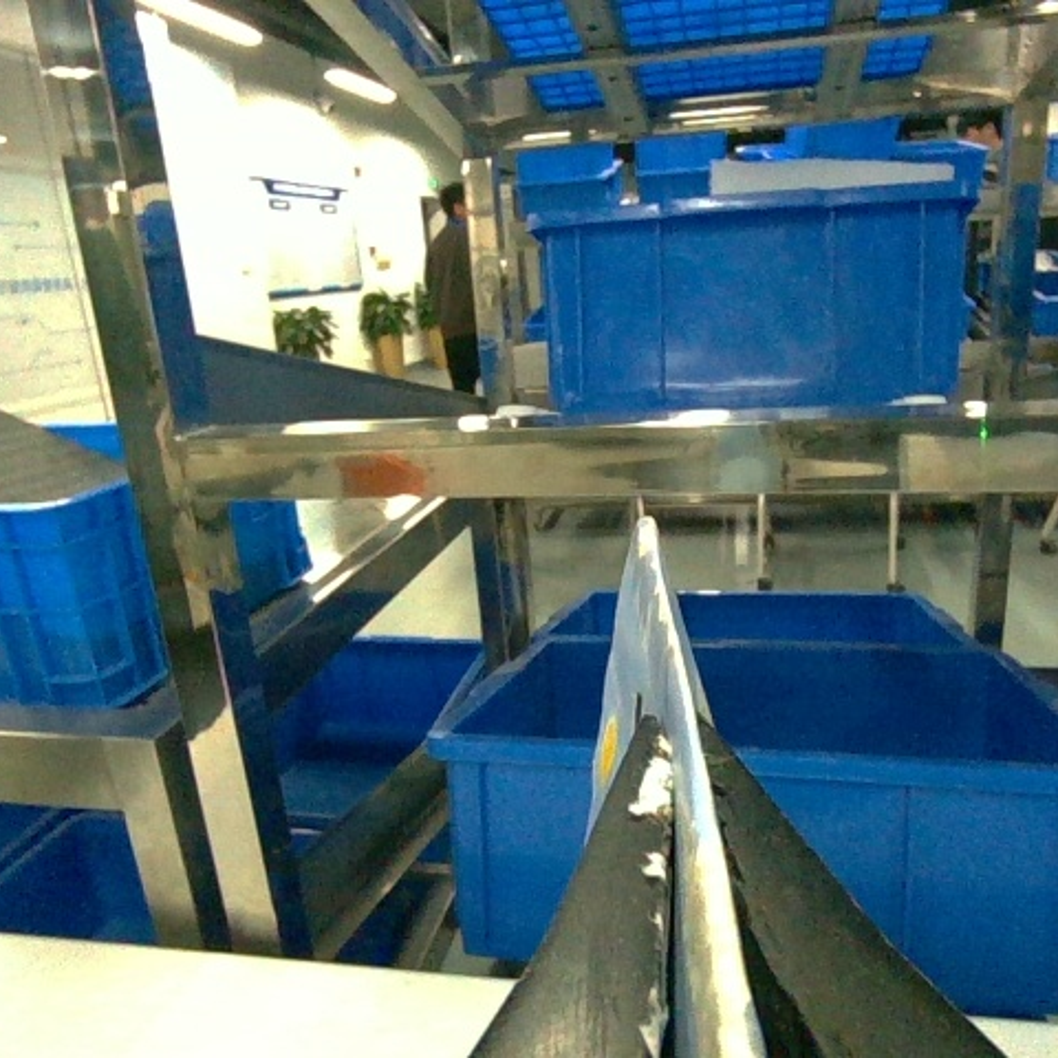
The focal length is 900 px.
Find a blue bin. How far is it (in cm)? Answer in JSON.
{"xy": [664, 318], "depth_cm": 73.6}
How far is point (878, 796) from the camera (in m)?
0.57
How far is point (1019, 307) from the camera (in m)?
1.04
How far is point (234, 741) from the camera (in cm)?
56.6
